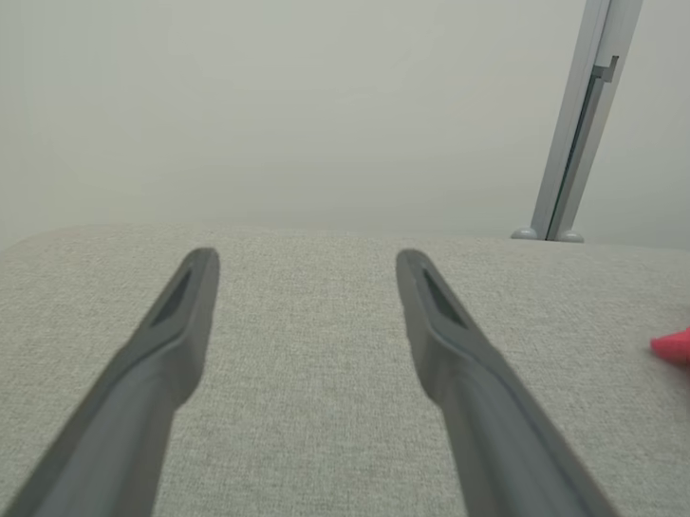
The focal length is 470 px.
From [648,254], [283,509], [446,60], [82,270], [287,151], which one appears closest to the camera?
[283,509]

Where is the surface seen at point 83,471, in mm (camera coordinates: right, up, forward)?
(-33, -27, 58)

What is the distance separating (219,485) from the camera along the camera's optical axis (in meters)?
0.21

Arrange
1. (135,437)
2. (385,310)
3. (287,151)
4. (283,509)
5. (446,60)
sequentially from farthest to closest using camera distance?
(287,151), (446,60), (385,310), (283,509), (135,437)

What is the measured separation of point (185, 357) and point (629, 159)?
0.76 metres

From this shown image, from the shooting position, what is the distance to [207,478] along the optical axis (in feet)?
0.70

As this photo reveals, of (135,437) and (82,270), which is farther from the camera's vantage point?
(82,270)

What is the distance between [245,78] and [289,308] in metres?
0.45

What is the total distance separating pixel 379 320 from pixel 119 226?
0.981ft

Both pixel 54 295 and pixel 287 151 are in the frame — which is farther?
pixel 287 151

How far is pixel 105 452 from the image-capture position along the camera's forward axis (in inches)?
2.39

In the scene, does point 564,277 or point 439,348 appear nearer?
point 439,348

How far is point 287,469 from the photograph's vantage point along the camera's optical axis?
0.22 metres

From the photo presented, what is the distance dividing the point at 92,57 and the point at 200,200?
262 millimetres

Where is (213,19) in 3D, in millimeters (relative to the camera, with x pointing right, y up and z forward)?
(-180, 326, 609)

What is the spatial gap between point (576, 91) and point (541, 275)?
39.6 centimetres

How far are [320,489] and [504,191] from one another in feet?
1.97

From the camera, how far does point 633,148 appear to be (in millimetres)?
673

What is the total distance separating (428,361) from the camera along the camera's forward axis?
84 millimetres

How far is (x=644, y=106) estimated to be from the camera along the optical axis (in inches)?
25.30

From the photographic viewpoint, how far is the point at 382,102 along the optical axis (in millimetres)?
656

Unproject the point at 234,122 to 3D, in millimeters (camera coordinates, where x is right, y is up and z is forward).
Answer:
(-166, 202, 681)

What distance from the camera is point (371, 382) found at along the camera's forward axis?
0.27 meters
